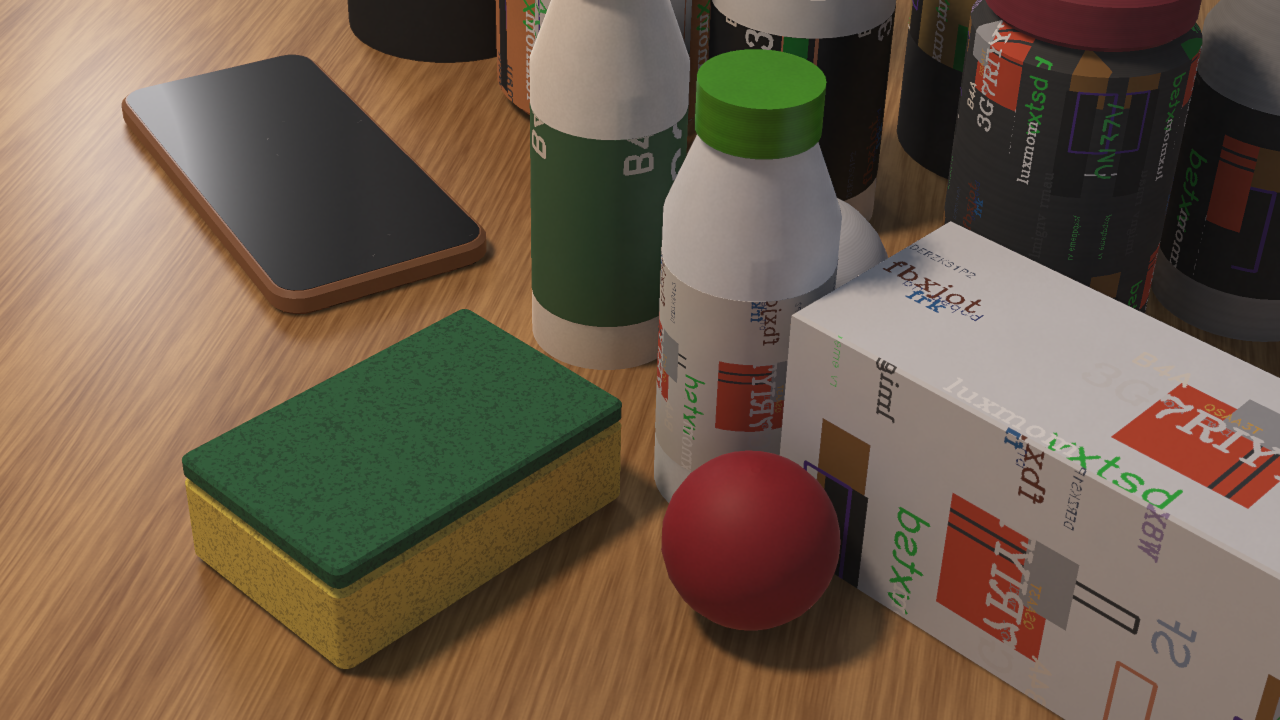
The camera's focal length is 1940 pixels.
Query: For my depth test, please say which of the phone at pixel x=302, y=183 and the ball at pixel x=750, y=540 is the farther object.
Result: The phone
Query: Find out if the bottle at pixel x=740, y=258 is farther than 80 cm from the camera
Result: No
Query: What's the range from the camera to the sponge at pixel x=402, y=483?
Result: 46.1 cm
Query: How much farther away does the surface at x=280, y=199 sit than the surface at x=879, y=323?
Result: 15.8 cm
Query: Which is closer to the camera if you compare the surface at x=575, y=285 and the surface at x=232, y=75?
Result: The surface at x=575, y=285
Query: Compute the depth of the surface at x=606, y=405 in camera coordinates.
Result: 48.8 cm
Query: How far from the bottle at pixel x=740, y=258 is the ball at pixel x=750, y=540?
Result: 6.6 cm
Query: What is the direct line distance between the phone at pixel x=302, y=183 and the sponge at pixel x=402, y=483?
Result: 18.8 cm
